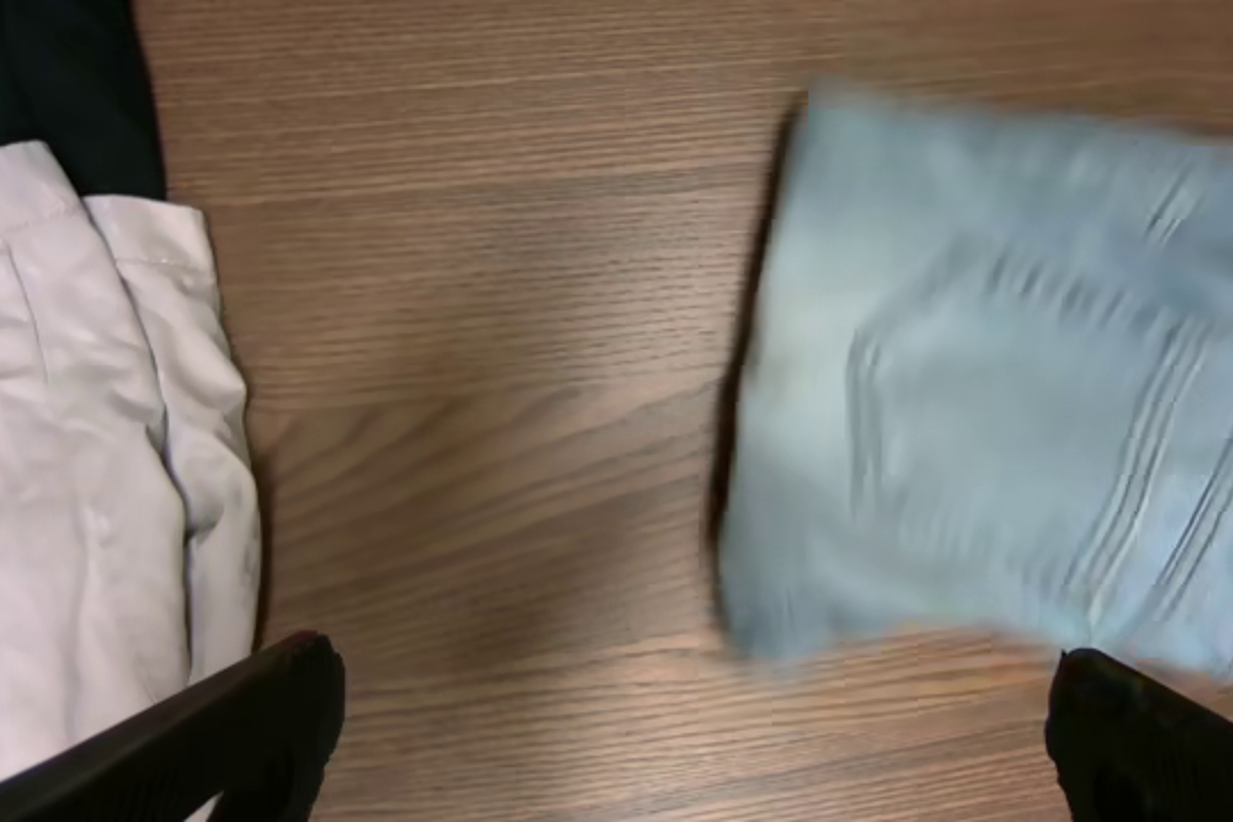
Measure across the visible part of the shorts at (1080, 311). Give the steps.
True span ≈ 25.2 cm
Edge pixels: (1038, 640), (1105, 122)
Span in the image = √((1105 - 1038)² + (640 - 122)²) = 522 px
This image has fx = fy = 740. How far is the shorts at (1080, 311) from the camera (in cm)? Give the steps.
Depth = focal length × true span / span in the image = 740 × 25.2 / 522 = 35.7 cm
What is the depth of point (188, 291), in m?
0.293
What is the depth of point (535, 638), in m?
0.333
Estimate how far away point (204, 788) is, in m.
0.070
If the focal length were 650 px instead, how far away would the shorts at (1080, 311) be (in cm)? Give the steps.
Depth = focal length × true span / span in the image = 650 × 25.2 / 522 = 31.4 cm
